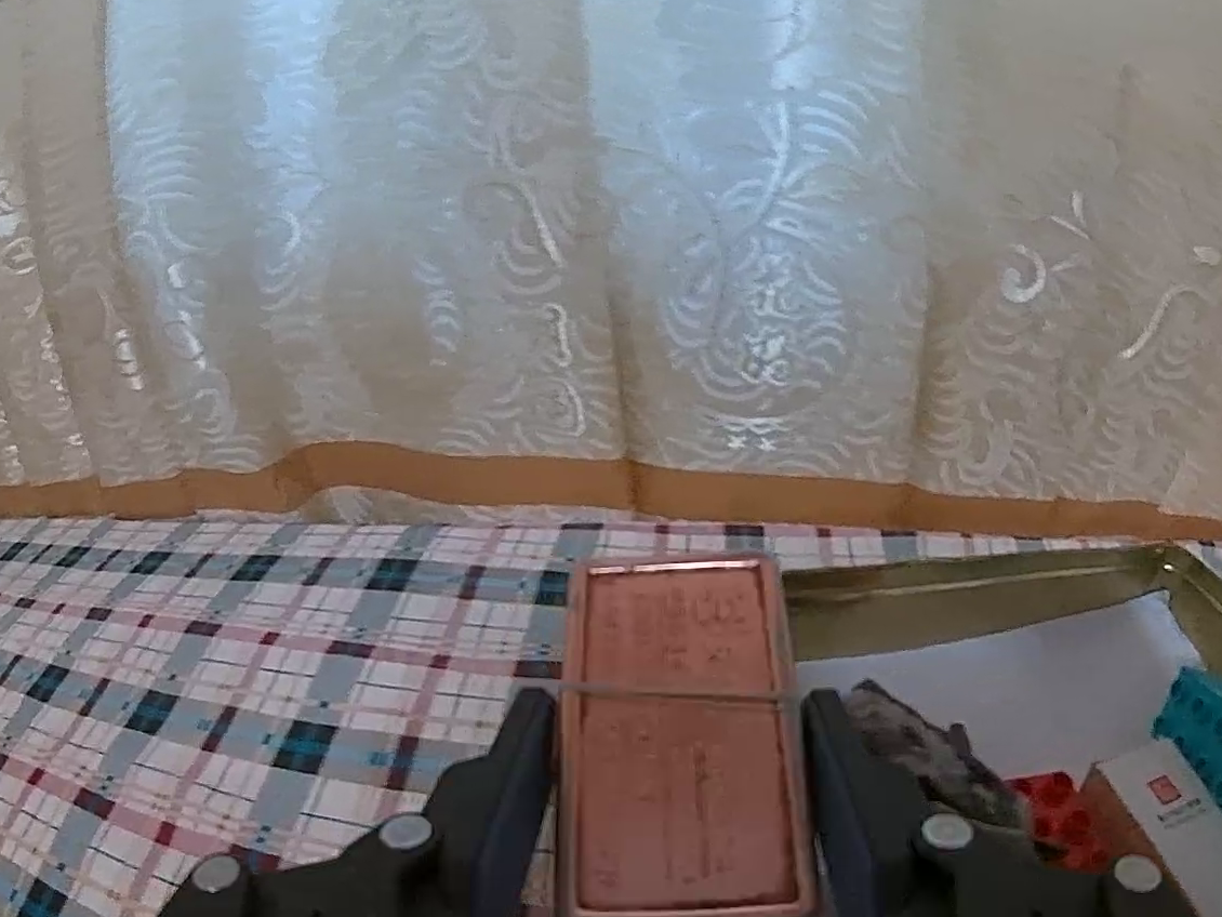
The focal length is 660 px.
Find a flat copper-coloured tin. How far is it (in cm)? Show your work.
Pixel: (683, 756)
Edges: (560, 752), (798, 735)
Size in the image = sqrt((798 - 560)**2 + (752 - 735)**2) = 239 px
Real size ~ 4.0 cm
Depth = focal length * real size / size in the image = 660 * 4.0 / 239 = 11.0 cm
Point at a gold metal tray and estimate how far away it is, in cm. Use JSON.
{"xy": [975, 600], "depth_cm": 25.5}
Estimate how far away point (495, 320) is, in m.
0.29
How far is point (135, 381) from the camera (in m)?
0.29
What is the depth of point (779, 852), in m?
0.09
